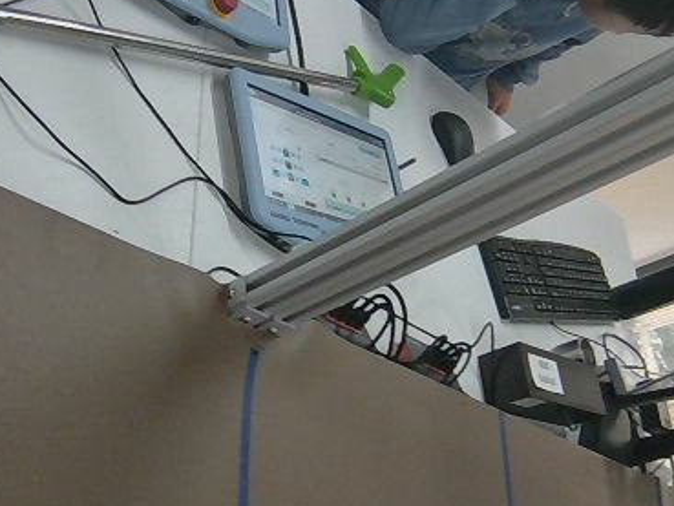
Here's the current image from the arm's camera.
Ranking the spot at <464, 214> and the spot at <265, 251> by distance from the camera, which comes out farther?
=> the spot at <265, 251>
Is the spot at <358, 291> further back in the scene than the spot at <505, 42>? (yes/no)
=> no
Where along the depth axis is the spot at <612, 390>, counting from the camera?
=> roughly 1.298 m
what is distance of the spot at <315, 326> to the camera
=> roughly 0.805 m
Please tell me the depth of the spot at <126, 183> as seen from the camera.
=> roughly 0.850 m
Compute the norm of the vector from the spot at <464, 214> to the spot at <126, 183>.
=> roughly 0.395 m
